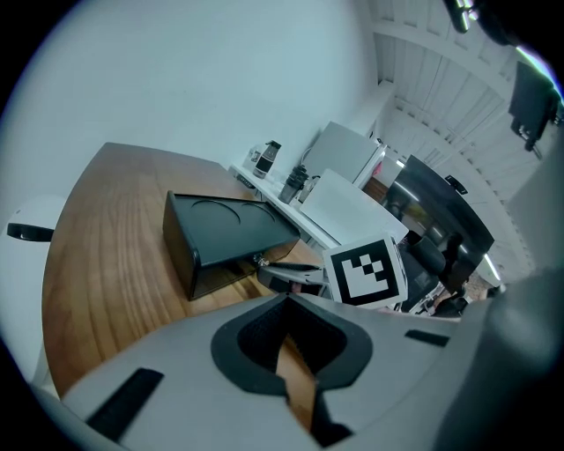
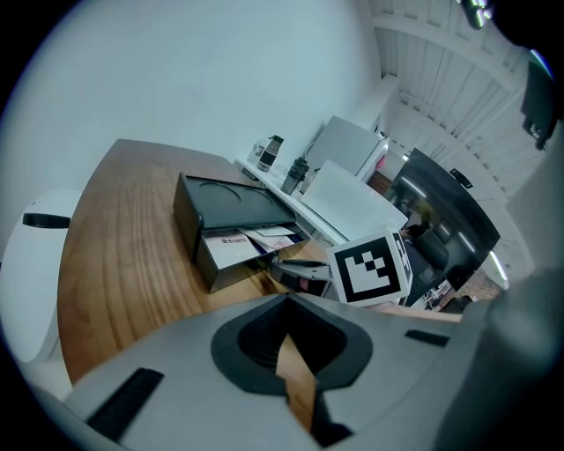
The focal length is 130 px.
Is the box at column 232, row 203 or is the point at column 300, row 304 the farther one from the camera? box at column 232, row 203
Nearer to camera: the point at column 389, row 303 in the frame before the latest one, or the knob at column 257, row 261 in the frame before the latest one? point at column 389, row 303 in the frame before the latest one
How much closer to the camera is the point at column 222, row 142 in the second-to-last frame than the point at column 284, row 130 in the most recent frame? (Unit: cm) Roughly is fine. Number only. 26
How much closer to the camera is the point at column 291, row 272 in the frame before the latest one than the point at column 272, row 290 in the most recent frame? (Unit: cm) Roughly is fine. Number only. 5
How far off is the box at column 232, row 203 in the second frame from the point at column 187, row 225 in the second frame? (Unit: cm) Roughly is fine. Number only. 9
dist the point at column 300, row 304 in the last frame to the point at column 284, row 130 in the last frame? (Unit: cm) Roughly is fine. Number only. 114
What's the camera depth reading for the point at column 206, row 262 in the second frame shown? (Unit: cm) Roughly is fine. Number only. 15
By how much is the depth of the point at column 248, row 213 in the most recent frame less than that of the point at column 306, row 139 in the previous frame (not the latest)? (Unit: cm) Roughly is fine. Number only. 85
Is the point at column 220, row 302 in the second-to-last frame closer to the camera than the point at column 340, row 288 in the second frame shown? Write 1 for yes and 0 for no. 0
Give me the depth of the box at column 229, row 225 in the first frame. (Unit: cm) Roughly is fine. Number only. 20
